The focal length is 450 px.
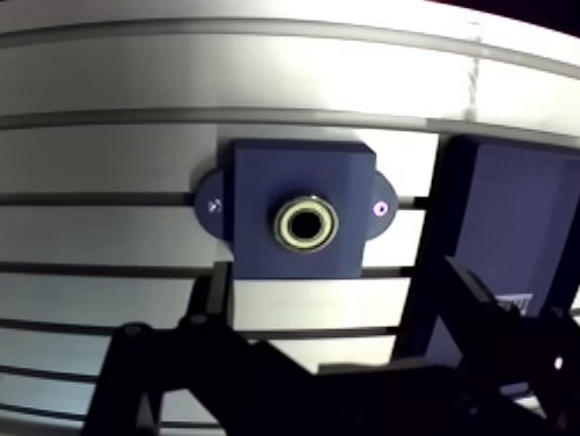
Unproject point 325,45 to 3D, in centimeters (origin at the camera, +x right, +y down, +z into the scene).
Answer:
(2.0, -9.3, 22.8)

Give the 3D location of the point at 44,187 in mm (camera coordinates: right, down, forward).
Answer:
(-148, -19, 239)

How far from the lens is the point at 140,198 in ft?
0.843

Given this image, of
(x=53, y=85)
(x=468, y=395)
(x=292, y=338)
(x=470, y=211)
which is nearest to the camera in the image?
(x=468, y=395)

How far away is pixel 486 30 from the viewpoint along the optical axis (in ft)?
0.762

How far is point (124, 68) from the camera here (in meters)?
0.220

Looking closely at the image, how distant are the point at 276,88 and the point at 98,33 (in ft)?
0.342

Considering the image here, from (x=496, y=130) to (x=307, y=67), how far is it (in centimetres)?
12.9

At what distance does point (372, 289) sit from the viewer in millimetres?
296

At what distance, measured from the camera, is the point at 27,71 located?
211 millimetres

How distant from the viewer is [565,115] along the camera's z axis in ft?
0.851

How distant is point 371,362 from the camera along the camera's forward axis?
0.325 m

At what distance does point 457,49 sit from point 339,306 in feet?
0.604

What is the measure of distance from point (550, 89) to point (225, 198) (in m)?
0.224

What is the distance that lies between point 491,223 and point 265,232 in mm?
154

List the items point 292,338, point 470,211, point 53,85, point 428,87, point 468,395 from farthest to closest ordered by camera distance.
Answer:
point 292,338, point 470,211, point 428,87, point 53,85, point 468,395

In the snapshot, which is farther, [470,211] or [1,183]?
[470,211]

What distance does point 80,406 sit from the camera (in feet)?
1.032

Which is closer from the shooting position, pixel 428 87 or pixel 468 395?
pixel 468 395

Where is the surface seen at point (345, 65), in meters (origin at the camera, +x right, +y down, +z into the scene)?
(0.031, -0.083, 0.234)

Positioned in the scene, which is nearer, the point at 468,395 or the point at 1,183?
the point at 468,395

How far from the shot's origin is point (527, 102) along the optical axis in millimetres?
253

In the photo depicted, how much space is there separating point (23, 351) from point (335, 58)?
304mm
